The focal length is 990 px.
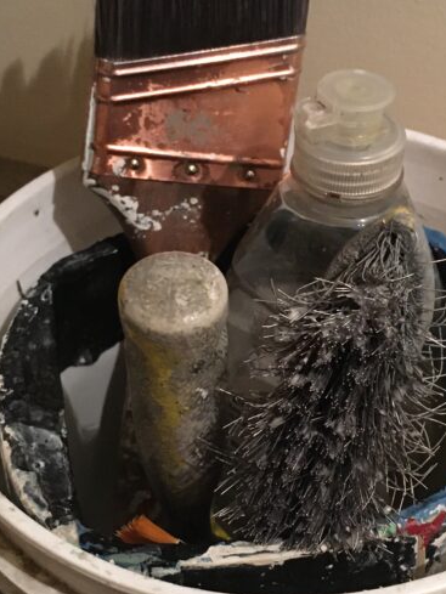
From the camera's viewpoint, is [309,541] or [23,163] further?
[23,163]

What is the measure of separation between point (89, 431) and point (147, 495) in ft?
0.23

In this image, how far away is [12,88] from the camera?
60 cm

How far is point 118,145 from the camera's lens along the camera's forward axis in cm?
42

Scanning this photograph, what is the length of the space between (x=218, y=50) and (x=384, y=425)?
0.17 m

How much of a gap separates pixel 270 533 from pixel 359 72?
183mm

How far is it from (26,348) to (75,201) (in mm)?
104

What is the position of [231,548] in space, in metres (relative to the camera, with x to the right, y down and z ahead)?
(0.00, 0.09, 0.34)

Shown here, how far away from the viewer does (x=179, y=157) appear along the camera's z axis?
0.43 meters

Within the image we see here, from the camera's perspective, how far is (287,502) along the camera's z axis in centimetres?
35

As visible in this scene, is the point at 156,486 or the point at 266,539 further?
the point at 156,486

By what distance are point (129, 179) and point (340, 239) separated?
0.31ft

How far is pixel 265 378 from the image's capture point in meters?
0.38

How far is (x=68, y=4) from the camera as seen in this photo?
539 mm

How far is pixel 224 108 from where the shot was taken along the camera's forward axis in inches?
16.4

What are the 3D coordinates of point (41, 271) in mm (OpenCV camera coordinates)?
(-90, -13, 504)

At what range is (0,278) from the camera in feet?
1.58

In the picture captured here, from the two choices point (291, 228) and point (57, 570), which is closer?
point (57, 570)

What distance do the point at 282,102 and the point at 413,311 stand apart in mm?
122

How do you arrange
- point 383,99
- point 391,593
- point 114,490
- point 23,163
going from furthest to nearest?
point 23,163
point 114,490
point 383,99
point 391,593

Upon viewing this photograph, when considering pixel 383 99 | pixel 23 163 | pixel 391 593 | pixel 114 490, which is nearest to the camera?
pixel 391 593

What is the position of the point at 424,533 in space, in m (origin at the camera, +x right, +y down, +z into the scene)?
(0.07, 0.09, 0.35)

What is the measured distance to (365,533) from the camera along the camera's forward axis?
1.12 feet
